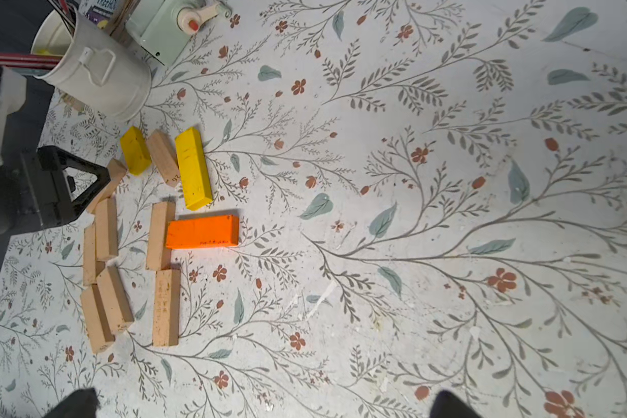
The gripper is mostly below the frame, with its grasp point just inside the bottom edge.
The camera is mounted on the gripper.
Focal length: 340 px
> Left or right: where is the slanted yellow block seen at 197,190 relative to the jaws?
Left
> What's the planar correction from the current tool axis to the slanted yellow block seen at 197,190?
Left 7.8 cm and down 5.9 cm
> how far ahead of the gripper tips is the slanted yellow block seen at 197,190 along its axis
28.9 cm
